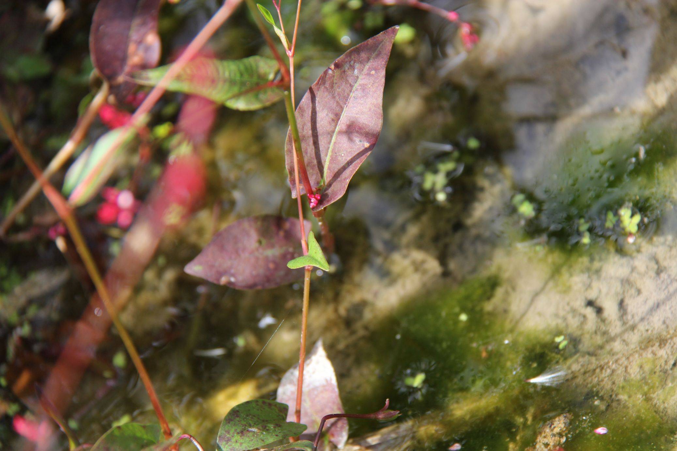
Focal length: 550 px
Question: Find the real distance, not the image one, between the floating white leaf fragment near (550, 377) and the small green leaflet near (223, 81). (in m) Tell me briefly.
Answer: It comes to 0.122m.

Question: Give me the depth of the small green leaflet near (223, 81). (in m) Tell me briefly.
Answer: Around 0.144m.

Question: Give me the range from the camera to the floating white leaf fragment near (550, 377). (in m) Tell me briefly.
Answer: Roughly 0.157m from the viewpoint.

